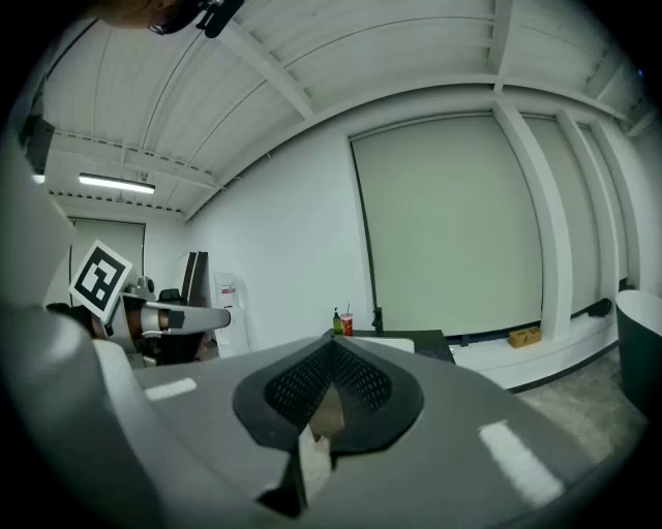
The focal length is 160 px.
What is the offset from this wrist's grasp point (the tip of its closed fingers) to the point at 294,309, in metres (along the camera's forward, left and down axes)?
(1.309, 0.376, 0.402)

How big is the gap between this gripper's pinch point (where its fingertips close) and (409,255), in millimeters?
1233

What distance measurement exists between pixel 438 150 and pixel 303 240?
4.691 ft

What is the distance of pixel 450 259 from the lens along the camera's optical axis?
3.382ft

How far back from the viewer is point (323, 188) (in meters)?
1.289

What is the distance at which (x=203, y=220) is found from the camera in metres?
2.380

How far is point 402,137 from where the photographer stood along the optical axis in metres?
1.128

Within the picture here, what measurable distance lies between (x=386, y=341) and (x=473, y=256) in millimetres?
909

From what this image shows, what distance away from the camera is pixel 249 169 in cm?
177.1

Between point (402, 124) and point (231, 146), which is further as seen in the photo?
point (231, 146)

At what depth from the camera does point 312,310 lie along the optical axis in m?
1.327

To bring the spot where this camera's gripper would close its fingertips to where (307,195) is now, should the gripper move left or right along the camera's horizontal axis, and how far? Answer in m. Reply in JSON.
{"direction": "left", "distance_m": 0.240}

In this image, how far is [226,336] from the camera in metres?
1.485

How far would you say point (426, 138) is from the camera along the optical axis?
103.9 centimetres

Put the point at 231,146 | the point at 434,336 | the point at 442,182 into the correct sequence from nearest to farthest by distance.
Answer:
the point at 434,336 < the point at 442,182 < the point at 231,146

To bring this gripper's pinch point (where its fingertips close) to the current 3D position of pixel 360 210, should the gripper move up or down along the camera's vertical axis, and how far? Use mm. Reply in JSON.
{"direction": "up", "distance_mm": 490}

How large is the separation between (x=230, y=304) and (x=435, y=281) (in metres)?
2.136

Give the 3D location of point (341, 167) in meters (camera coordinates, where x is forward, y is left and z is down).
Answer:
(1.216, -0.062, -0.807)

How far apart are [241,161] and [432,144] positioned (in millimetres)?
2141

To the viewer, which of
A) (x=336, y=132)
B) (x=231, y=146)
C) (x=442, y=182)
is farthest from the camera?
(x=231, y=146)

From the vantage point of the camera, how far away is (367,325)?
1.126 meters

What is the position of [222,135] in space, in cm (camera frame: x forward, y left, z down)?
(124.3, 126.8, -143.1)

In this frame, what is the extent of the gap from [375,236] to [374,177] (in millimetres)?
539

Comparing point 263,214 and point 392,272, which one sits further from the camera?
point 263,214

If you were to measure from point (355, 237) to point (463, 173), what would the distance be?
3.466 ft

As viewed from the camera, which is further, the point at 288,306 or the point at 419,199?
the point at 288,306

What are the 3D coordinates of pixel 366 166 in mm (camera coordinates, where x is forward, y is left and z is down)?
(1295, -297, -881)
